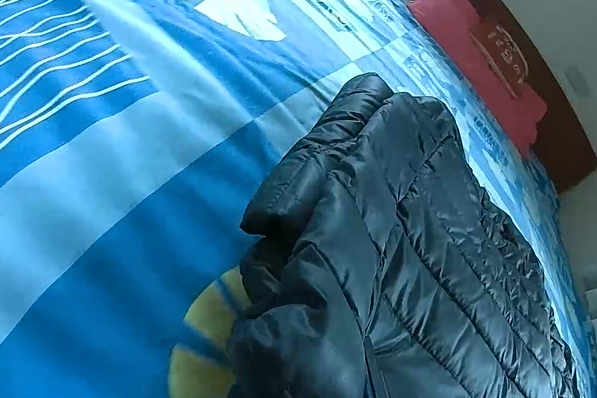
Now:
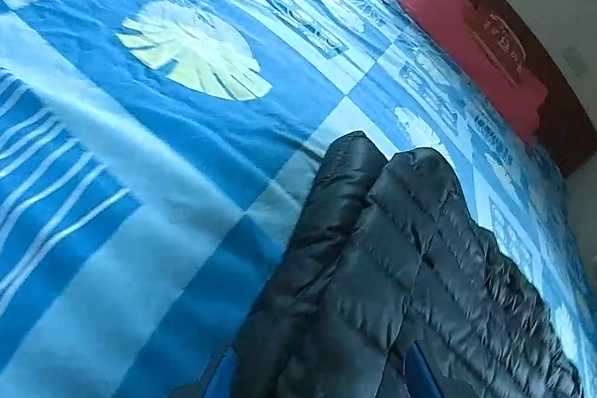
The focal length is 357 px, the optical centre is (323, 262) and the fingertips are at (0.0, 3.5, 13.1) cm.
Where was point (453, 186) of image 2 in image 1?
[454, 133]
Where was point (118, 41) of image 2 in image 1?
out of view
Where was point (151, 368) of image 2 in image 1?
[144, 229]
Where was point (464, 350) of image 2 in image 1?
[453, 281]
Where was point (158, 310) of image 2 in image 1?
[159, 177]
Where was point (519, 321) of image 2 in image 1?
[512, 264]
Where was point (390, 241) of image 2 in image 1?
[391, 153]
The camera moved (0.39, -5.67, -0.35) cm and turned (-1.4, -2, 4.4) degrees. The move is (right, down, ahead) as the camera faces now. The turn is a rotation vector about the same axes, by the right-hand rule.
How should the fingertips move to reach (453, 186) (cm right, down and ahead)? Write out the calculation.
Match in image 1: (454, 133)
Lens distortion: too large to triangulate
Estimated depth ≈ 26.5 cm
Right of the camera ≈ 10.4 cm
Down from the camera ≈ -6.0 cm
From the fingertips = (right, down, depth) - fingertips = (10.4, -6.0, 26.5) - (0.0, 3.5, 13.1) = (10.4, -9.5, 13.4) cm
Is that point where the fingertips would close? no
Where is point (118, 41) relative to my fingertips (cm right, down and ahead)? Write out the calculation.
Match in image 1: out of view, so can't triangulate
Estimated depth ≈ 18.0 cm
Right of the camera ≈ -14.2 cm
Down from the camera ≈ -15.3 cm
From the fingertips = (right, down, depth) - fingertips = (-14.2, -15.3, 18.0) - (0.0, 3.5, 13.1) = (-14.2, -18.8, 4.9) cm
Is that point where the fingertips would close? no
